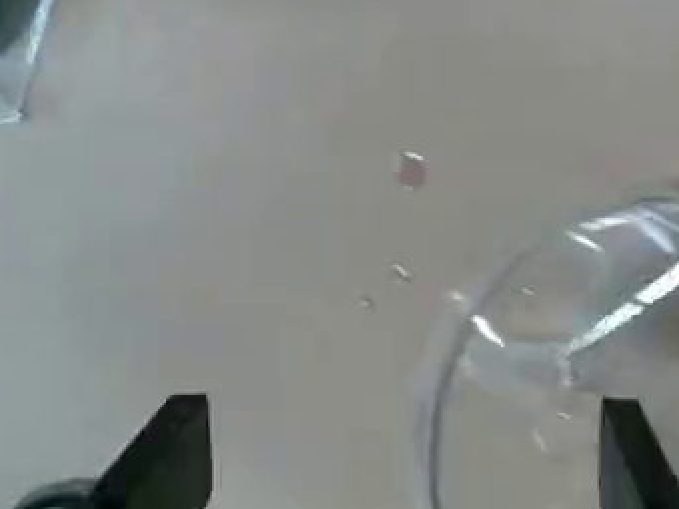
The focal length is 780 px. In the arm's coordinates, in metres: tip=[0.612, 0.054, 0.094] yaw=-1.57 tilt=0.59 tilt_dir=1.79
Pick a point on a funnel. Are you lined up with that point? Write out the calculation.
Funnel: pixel (634, 346)
Spot straight below the gripper: (604, 265)
Error right in the image ≈ 0.010 m
Error up in the image ≈ -0.024 m
Image right, in the arm's axes = (cos(yaw), sin(yaw)) = (cos(-1.57), sin(-1.57)) = (0.001, -1.000)
Image up, in the arm's axes = (-sin(yaw), cos(yaw)) = (1.000, 0.001)
Move = error right × image right + error up × image up = 0.010 × (0.001, -1.000) + (-0.024) × (1.000, 0.001) = (-0.024, -0.010) m
Target = tip + move = (0.612, 0.054) + (-0.024, -0.010) = (0.588, 0.044) m
Length of the move = √((-0.024)² + (-0.010)²) = 0.026 m
Lined up (within 0.02 m)? 0.026 ≥ 0.02, so no
